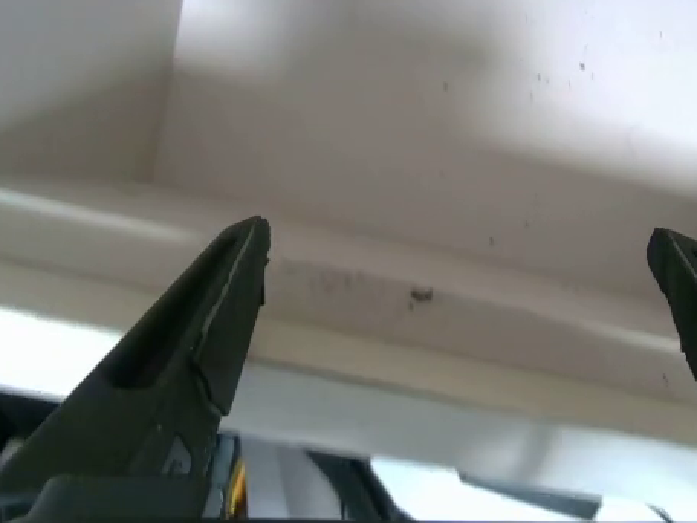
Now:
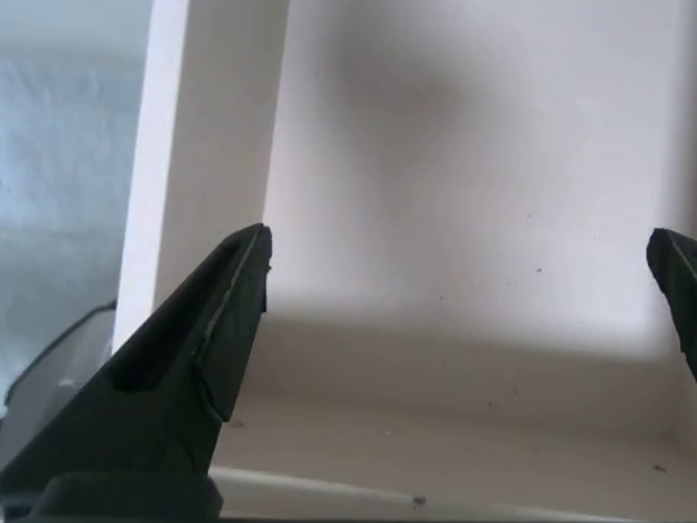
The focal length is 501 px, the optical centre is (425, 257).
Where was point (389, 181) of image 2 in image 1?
[349, 88]
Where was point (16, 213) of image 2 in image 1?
out of view
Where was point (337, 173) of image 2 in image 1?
[275, 67]
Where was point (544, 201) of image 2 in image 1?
[555, 146]
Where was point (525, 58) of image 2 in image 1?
out of view
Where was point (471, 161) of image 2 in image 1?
[466, 77]
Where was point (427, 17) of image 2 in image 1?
out of view
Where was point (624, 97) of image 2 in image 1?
[685, 17]
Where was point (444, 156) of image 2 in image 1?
[430, 64]
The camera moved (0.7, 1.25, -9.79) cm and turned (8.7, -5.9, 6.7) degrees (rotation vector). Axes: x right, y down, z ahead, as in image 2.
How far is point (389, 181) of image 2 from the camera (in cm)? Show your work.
Match in image 1: (349, 88)
Lens distortion: small
Without the rotation = (349, 88) rotated by (-8.7, 5.9, -6.7) degrees = (389, 177)
Shift in y = 177 - 181 = -4 px, too small to triangulate
Depth ≈ 38.3 cm
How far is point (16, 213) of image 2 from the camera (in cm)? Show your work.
Match in image 1: out of view, so can't triangulate
Depth ≈ 77.4 cm
